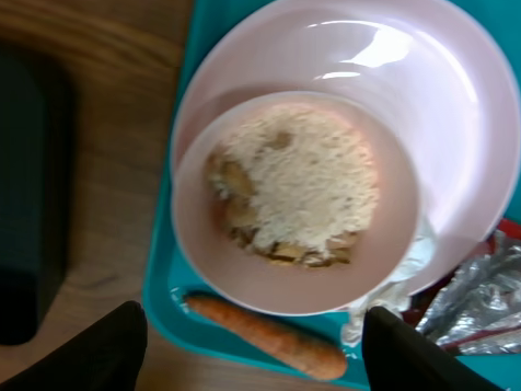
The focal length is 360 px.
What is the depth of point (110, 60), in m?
0.199
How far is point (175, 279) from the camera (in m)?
0.251
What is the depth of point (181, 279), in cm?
25.1
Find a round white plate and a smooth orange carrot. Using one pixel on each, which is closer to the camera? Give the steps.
Round white plate: at (394, 52), depth ≈ 18.4 cm
Smooth orange carrot: at (302, 351), depth ≈ 24.4 cm
Depths: 18.4 < 24.4
Answer: round white plate
